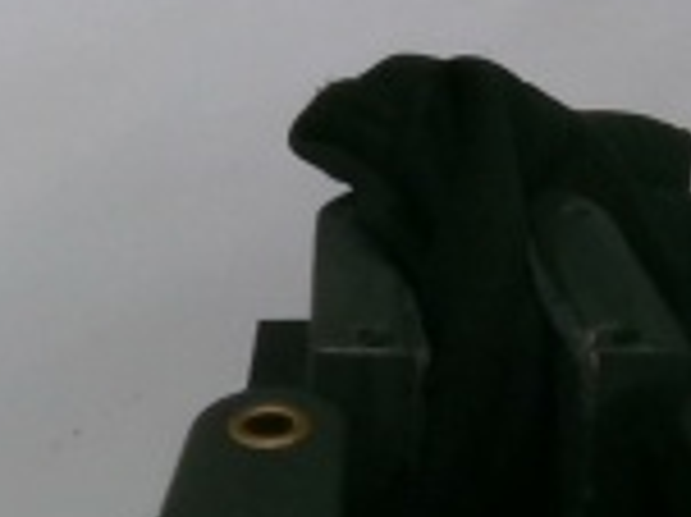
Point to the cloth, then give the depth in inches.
(x=501, y=189), 3.9 inches
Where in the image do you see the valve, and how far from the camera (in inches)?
Can't see any valve
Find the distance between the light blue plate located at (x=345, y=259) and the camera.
Not found
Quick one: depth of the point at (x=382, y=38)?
~13.6 inches
